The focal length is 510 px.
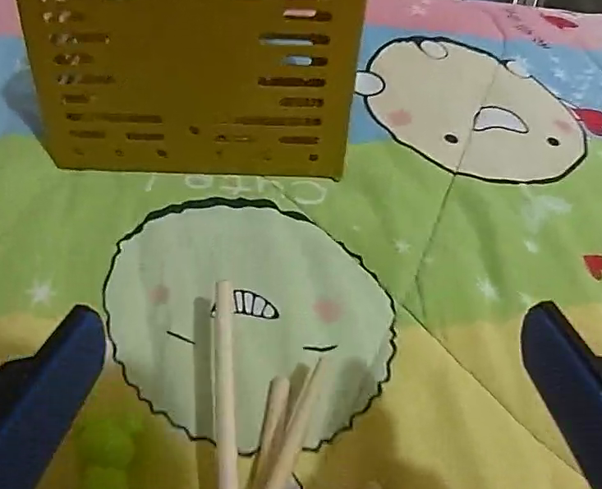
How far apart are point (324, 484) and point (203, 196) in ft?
0.449

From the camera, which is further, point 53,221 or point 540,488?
point 53,221

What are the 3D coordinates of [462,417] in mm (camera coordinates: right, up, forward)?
(56, -64, 168)

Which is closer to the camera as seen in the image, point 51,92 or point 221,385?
point 221,385

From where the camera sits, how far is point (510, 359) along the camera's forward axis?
0.181m

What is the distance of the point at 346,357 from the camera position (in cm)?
18.4

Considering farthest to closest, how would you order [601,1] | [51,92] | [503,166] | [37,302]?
[601,1], [503,166], [51,92], [37,302]

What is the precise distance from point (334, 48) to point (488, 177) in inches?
4.20

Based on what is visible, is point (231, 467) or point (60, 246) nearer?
point (231, 467)

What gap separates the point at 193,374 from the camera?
0.174 meters

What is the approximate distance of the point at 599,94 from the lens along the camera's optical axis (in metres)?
0.305

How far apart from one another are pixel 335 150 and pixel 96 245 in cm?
11.8

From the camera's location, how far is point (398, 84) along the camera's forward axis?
29.6 cm

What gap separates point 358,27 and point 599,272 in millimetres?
155

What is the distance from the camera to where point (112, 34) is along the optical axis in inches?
7.33

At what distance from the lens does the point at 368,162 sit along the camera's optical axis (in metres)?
0.253

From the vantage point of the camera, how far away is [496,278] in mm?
206

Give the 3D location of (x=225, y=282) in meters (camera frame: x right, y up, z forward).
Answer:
(-0.030, -0.015, 0.199)

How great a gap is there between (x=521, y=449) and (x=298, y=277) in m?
0.110

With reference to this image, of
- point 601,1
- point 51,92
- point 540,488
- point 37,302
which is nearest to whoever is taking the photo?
point 540,488

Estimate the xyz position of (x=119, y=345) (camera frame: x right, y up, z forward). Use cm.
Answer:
(-6.6, -3.9, 17.7)

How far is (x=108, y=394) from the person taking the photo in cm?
16.5

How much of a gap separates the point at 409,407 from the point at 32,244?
0.168 metres
